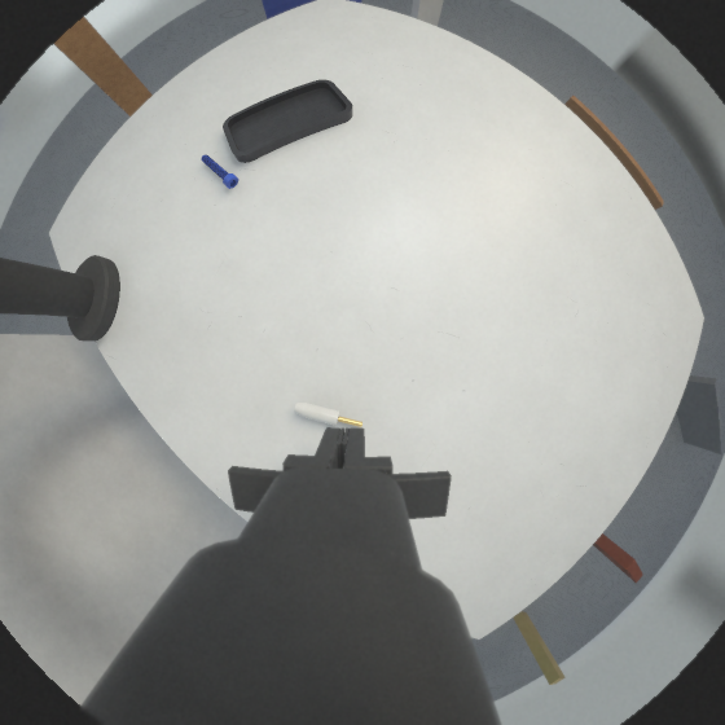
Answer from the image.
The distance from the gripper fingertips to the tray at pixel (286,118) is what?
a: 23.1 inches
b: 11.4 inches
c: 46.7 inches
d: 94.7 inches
b
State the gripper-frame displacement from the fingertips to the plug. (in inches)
0.7 inches to the left, 0.5 inches up, 1.1 inches forward
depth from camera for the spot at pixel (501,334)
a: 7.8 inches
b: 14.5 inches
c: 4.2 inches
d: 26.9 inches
a
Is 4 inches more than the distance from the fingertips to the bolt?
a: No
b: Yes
a
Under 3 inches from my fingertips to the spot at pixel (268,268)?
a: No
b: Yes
a
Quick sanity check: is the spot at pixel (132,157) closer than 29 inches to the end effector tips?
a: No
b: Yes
b
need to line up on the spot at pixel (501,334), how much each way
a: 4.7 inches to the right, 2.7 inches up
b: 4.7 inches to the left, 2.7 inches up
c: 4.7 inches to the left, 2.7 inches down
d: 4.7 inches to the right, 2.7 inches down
a
